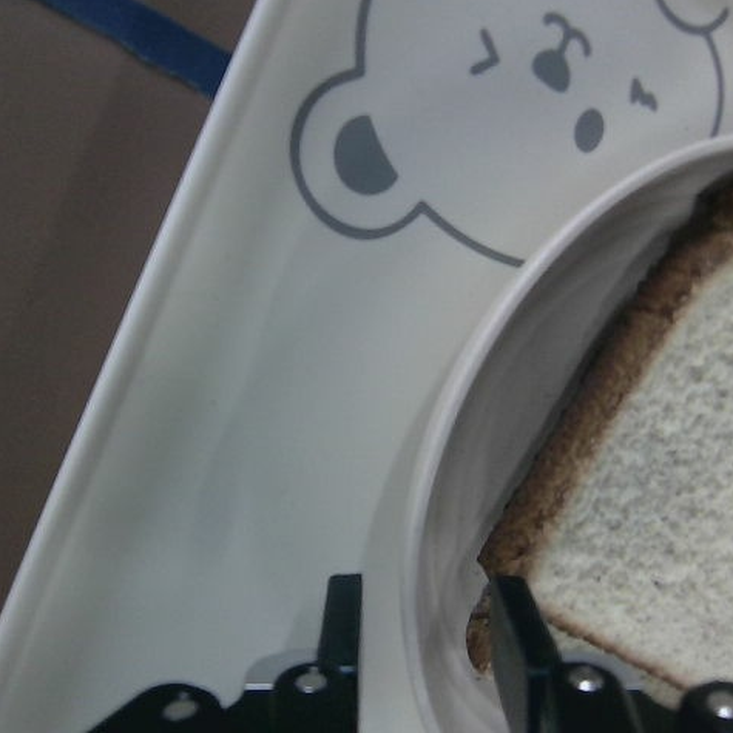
Q1. What's the forward offset of the bread from the fingertips along the tool axis, in millimetres? Leave out the unit.
A1. 14

Q2. to reach the bread do the jaws go right?
A2. yep

Q3. in gripper-cam coordinates, is the bread an up move or a down move?
A3. up

